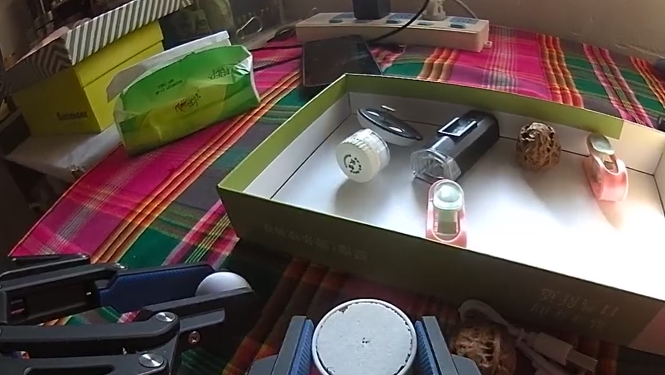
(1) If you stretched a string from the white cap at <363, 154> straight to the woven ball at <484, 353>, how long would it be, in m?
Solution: ~0.126 m
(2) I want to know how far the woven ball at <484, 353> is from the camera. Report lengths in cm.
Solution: ~11.6 cm
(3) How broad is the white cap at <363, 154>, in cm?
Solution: ~3.0 cm
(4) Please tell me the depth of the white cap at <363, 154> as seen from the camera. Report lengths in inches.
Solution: ~8.0 in
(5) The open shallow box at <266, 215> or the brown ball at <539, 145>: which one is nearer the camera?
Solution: the open shallow box
